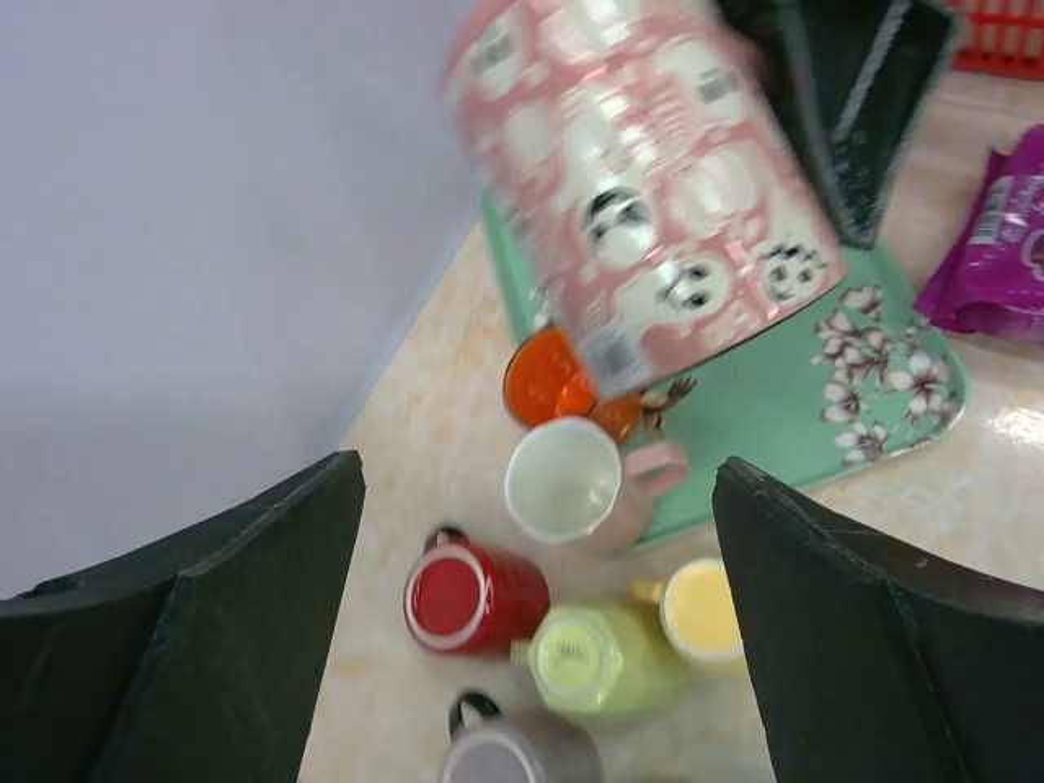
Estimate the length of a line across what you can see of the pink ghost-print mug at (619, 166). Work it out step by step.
Physical size ≈ 7.9 cm
Edge pixels: (514, 221), (760, 94)
Size in pixels = √((760 − 514)² + (221 − 94)²) = 277 px
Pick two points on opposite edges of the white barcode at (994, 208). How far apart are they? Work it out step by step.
Physical size ≈ 4.6 cm
Edge pixels: (982, 243), (1006, 177)
Size in pixels = √((1006 − 982)² + (243 − 177)²) = 70 px
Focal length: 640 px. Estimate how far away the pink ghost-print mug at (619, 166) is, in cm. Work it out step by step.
Depth = focal length × physical size / size in pixels = 640 × 7.9 / 277 = 18.3 cm
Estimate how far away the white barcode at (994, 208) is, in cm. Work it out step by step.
Depth = focal length × physical size / size in pixels = 640 × 4.6 / 70 = 42.1 cm
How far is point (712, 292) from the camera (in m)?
0.17
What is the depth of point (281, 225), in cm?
56.5
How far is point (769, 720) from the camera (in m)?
0.11
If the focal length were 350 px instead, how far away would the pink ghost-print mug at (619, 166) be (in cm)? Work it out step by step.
Depth = focal length × physical size / size in pixels = 350 × 7.9 / 277 = 10.0 cm
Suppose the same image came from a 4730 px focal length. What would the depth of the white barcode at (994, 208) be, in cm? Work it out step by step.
Depth = focal length × physical size / size in pixels = 4730 × 4.6 / 70 = 310.8 cm
